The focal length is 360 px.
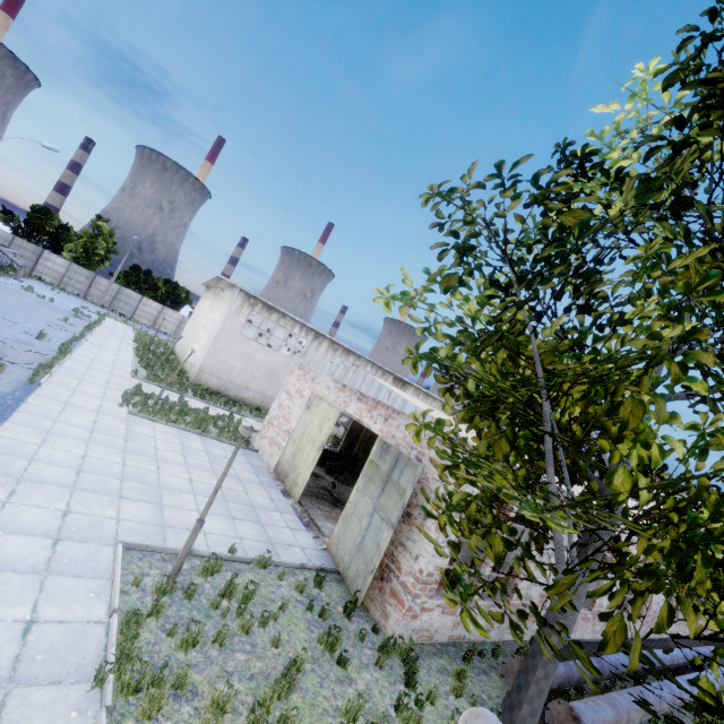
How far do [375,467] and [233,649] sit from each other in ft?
19.0

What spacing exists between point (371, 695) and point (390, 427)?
6.42 metres

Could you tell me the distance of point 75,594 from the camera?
5902 millimetres

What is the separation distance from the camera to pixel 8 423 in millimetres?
9938

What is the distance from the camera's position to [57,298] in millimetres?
37656

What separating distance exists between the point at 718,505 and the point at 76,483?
1142 centimetres

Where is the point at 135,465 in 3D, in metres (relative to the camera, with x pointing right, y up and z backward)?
(-6.89, -3.15, -11.00)

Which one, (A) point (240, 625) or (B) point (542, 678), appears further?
(A) point (240, 625)

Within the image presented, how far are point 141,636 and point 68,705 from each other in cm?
133

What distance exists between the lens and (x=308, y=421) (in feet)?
51.4

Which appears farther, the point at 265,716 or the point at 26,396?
the point at 26,396

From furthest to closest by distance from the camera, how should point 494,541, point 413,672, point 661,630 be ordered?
point 413,672
point 494,541
point 661,630

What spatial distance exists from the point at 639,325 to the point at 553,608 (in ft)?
6.88

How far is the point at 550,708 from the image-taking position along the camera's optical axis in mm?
7090

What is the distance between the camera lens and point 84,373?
56.9 feet

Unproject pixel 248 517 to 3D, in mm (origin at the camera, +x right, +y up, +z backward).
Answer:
(-3509, -4800, -11172)

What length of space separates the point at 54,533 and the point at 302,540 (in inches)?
254

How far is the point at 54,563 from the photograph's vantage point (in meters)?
6.29

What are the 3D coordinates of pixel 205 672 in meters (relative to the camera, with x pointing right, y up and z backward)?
(-2.45, -4.85, -5.65)

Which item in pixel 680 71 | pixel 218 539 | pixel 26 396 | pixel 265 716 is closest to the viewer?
pixel 680 71

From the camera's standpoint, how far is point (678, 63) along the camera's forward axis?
137 inches

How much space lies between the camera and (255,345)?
91.7 feet

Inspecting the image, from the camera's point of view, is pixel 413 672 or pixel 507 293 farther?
pixel 413 672
